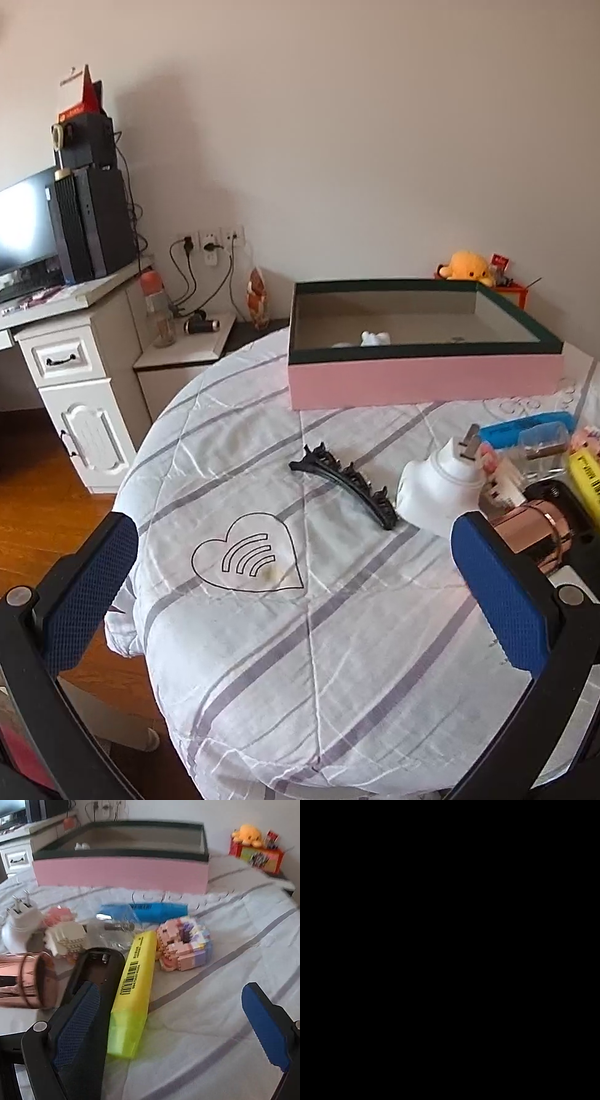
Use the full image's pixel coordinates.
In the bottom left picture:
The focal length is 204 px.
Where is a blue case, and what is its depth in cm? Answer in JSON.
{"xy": [143, 909], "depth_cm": 21.6}
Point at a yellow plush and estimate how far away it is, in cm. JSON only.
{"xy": [249, 833], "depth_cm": 103.5}
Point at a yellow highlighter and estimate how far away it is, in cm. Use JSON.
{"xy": [133, 988], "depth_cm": 13.2}
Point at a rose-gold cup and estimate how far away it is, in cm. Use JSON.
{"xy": [18, 982], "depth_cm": 11.0}
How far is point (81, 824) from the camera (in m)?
1.24
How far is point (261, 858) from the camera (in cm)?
110.3
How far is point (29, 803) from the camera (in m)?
0.83
